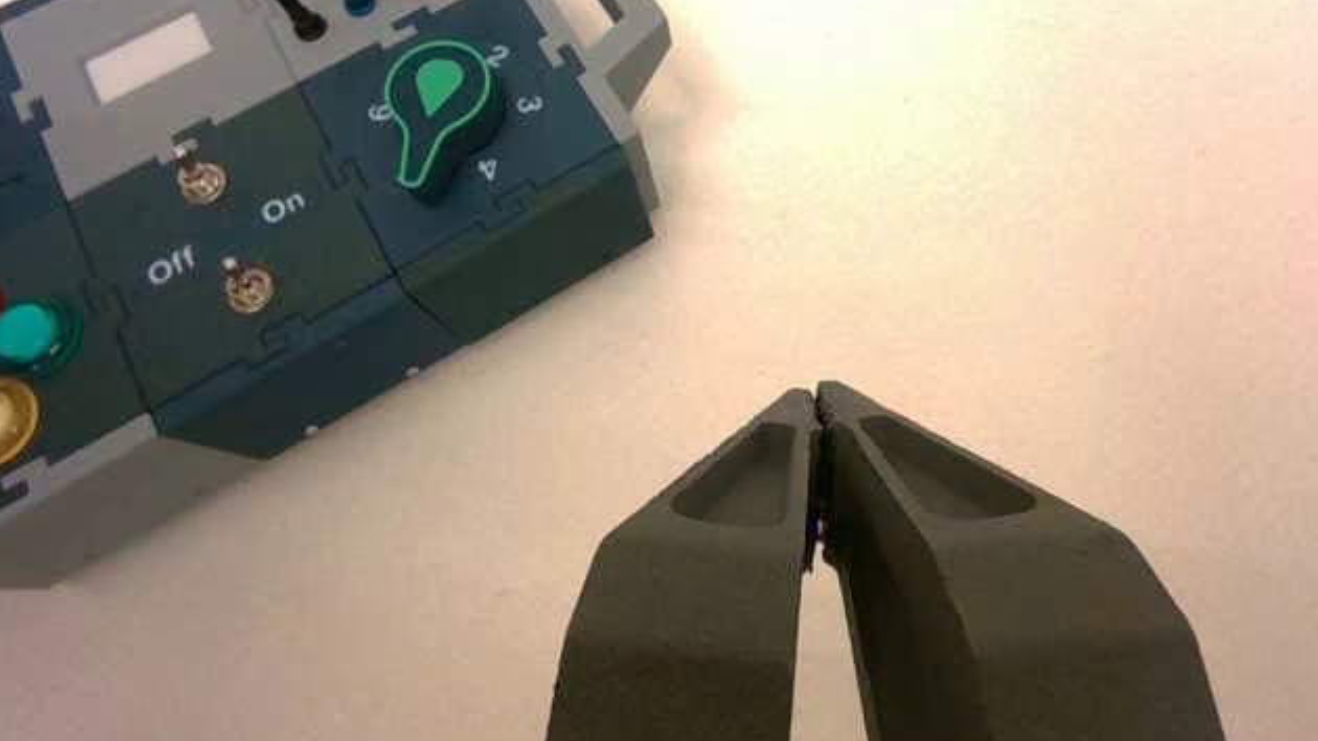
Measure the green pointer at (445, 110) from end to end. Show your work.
Physical span ≈ 5.4 cm
Edge pixels: (436, 40), (454, 173)
Apparent span = √((454 - 436)² + (173 - 40)²) = 134 px
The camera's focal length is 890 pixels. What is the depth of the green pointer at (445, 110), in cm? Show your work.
Depth = focal length × physical span / apparent span = 890 × 5.4 / 134 = 35.9 cm
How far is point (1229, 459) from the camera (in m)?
0.397
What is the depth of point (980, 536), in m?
0.085
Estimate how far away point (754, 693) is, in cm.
6.9
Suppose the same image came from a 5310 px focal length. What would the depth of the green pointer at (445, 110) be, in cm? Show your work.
Depth = focal length × physical span / apparent span = 5310 × 5.4 / 134 = 214.0 cm
